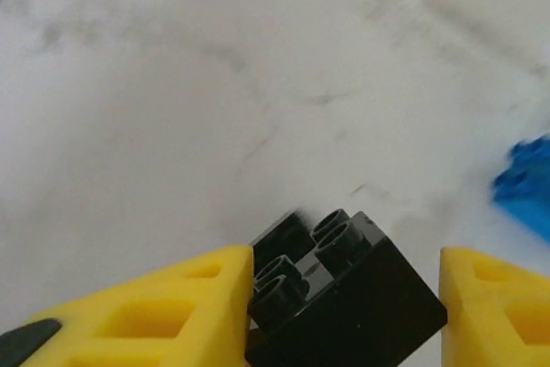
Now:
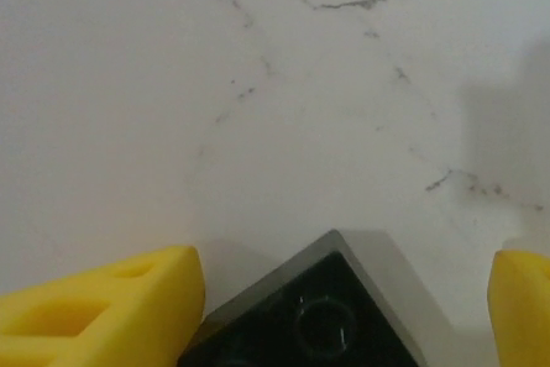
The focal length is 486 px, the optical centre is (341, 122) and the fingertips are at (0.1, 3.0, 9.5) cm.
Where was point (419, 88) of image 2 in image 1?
[351, 143]
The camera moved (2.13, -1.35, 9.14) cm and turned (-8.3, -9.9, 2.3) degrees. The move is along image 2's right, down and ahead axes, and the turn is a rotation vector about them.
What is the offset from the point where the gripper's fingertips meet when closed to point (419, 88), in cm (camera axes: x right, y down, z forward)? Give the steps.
In image 1: (351, 143)
Lens distortion: small
Corrected for the turn = (351, 143) rotated by (8.3, 9.9, -2.3) degrees = (436, 70)
Shift in y = 70 - 88 = -18 px
Pixels from centre = 70 - 122 = -52 px
Depth = (focal length * move down - pixels from centre * move ahead) / shift = (486 * (-1.35) - (-52) * 9.14) / (-18) = (-656.1 - (-475.28)) / (-18) = -180.82 / (-18) = 10.0 cm
Right of the camera = (x - centre x) * depth / focal length = (419 - 341) * 10.0 / 486 = 1.6 cm
Down from the camera = (y - centre y) * depth / focal length = (88 - 122) * 10.0 / 486 = -0.7 cm
Offset = (right, down, depth) - fingertips = (1.6, -0.7, 10.0) - (0.1, 3.0, 9.5) = (1.5, -3.7, 0.5) cm
Between the fingers? no
